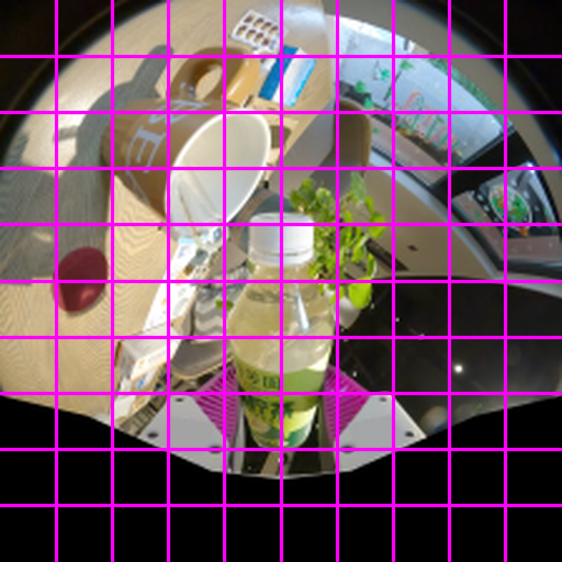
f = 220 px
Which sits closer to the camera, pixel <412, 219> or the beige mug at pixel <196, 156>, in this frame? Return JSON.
{"estimate": "beige mug at pixel <196, 156>"}

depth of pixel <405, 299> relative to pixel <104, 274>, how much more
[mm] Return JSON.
{"estimate_mm": 3717}

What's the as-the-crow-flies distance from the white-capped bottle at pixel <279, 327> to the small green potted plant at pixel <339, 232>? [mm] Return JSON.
{"estimate_mm": 280}

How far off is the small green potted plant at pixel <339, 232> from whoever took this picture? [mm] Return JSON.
{"estimate_mm": 334}

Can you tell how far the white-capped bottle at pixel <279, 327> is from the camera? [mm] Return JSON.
{"estimate_mm": 87}

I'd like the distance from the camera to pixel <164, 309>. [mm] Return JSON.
{"estimate_mm": 409}

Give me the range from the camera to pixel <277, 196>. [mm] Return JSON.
{"estimate_mm": 371}

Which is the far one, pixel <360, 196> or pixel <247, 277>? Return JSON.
{"estimate": "pixel <247, 277>"}

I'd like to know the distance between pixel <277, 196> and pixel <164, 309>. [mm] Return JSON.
{"estimate_mm": 319}

